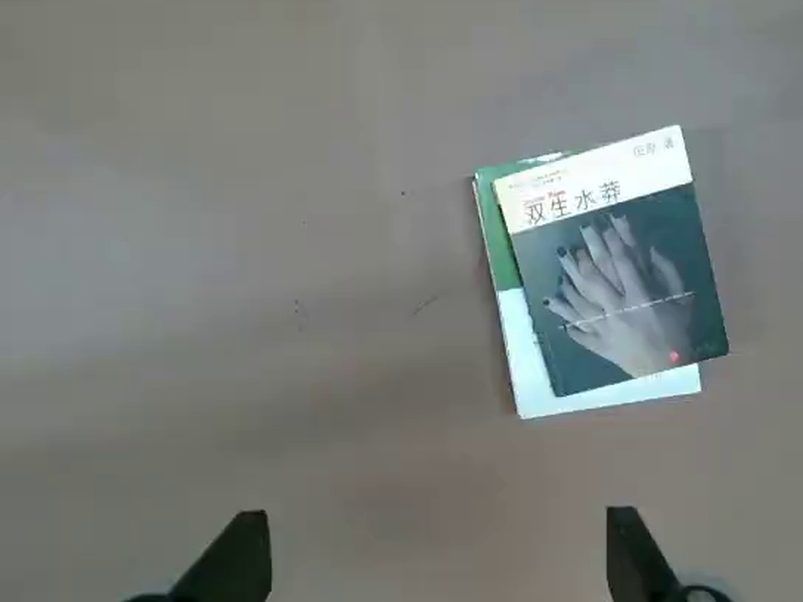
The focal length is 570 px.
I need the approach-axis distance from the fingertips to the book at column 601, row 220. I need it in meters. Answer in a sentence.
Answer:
Looking down the gripper's axis, the fingertips are behind the book at column 601, row 220 by 0.361m.
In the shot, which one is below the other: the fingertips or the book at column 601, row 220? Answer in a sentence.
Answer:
In the shot, the fingertips are below the book at column 601, row 220.
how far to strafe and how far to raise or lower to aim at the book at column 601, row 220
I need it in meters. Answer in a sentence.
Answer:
The horizontal and vertical correction to target the book at column 601, row 220 is 0.119m right and 0.093m up.
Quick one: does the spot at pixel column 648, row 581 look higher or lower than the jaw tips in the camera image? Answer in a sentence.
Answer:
In the camera image, the spot at pixel column 648, row 581 appears lower than the jaw tips.
